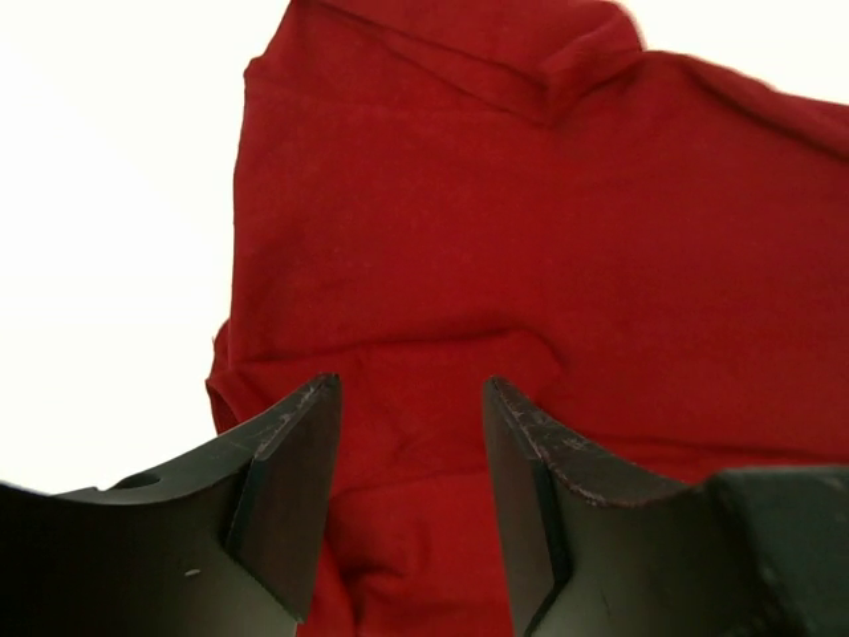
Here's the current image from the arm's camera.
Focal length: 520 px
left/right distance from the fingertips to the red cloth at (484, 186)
36 mm to the right
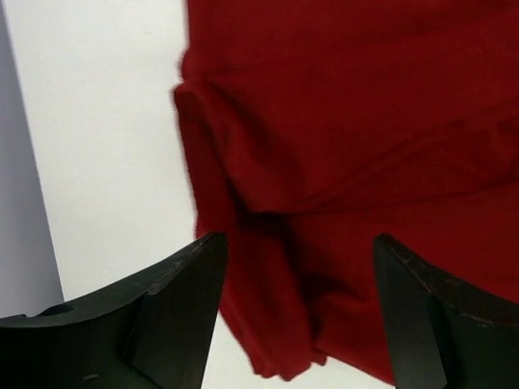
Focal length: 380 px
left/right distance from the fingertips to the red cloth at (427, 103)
56 mm to the right
